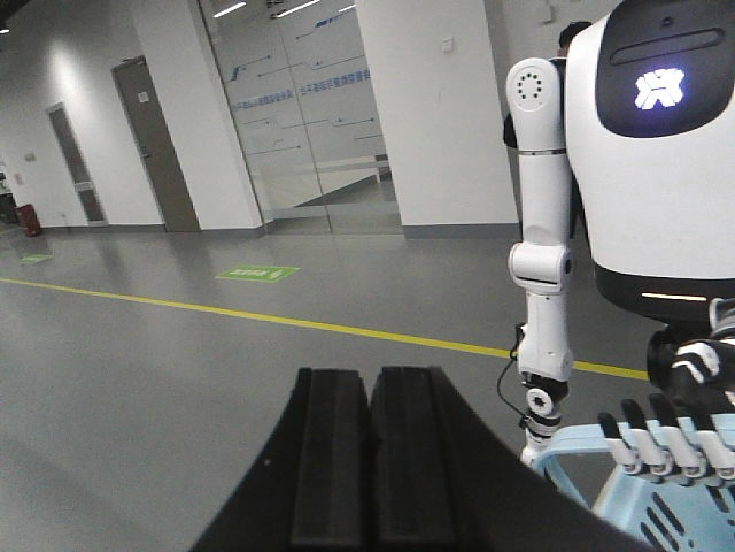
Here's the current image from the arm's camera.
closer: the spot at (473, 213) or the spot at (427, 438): spot at (427, 438)
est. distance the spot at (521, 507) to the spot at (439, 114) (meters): 3.973
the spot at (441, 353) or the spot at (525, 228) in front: spot at (525, 228)
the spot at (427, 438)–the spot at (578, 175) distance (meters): 0.823
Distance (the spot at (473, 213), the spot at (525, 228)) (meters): 3.114
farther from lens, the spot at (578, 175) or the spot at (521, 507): spot at (578, 175)
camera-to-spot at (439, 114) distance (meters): 3.889
